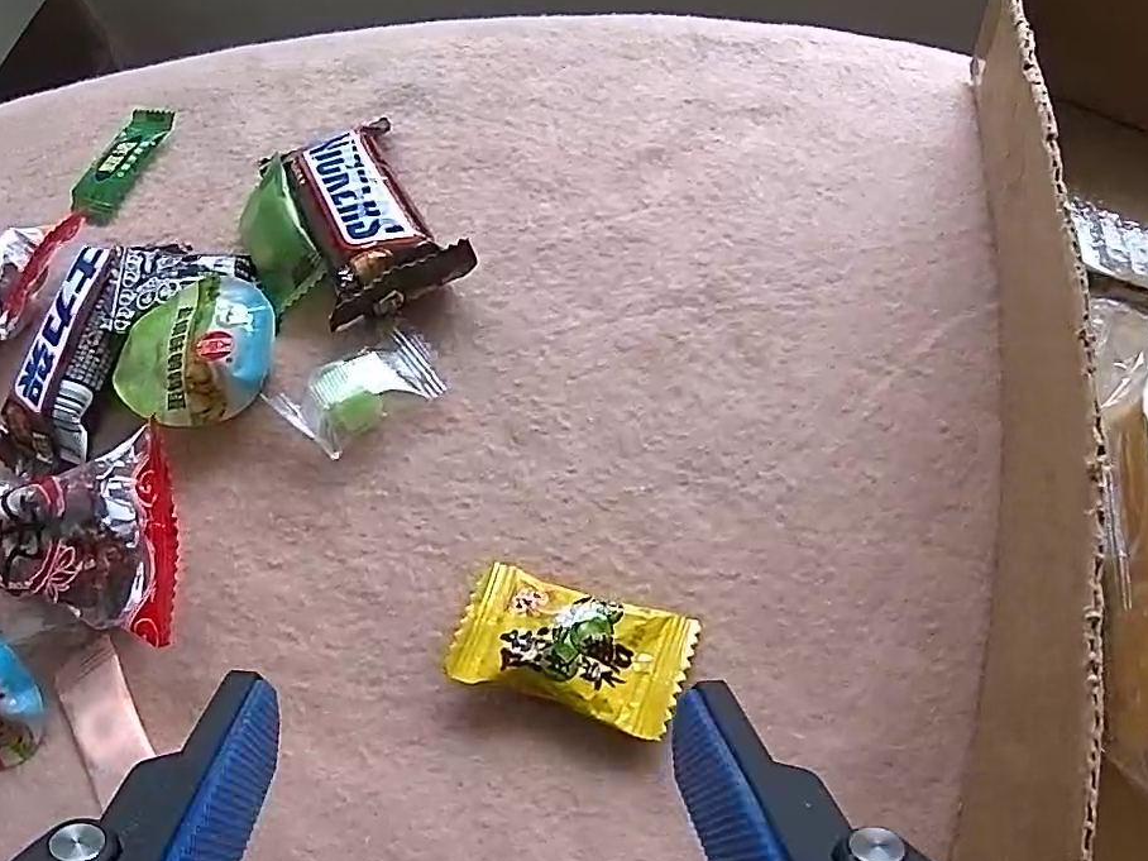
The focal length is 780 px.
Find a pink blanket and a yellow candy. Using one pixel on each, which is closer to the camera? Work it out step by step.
Pink blanket: pixel (588, 261), depth ≈ 19.4 cm
Yellow candy: pixel (573, 650), depth ≈ 15.5 cm
Depths: 15.5 < 19.4
Answer: yellow candy
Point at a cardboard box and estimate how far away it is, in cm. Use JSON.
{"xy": [1033, 350], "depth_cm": 13.2}
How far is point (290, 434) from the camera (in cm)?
19.4
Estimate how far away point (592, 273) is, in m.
0.19
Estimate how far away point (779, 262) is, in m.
0.18
